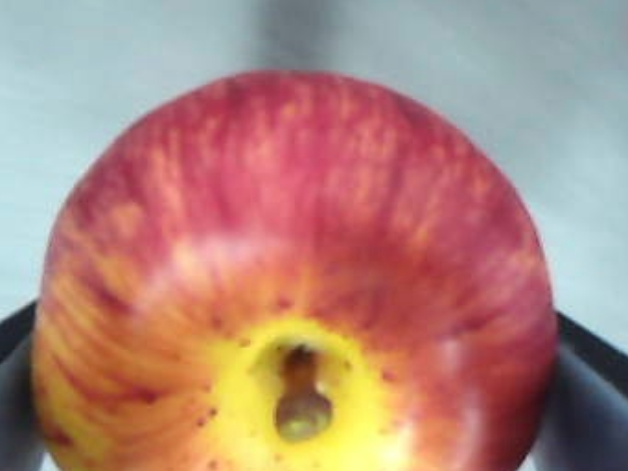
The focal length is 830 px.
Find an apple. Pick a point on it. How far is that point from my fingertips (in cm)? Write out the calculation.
Where the fingertips would meet: pixel (293, 315), depth ≈ 13.4 cm
Apple: pixel (299, 328), depth ≈ 9.2 cm
Ahead = object depth - fingertip depth = 9.2 - 13.4 = -4.2 cm
Right of the fingertips ≈ 0.1 cm
Down from the fingertips ≈ -0.7 cm
Distance = √(ahead² + right² + down²) = √((-4.2)² + 0.1² + (-0.7)²) = 4.3 cm
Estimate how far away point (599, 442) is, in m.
0.10
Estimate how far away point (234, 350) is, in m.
0.09
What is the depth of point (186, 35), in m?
0.19
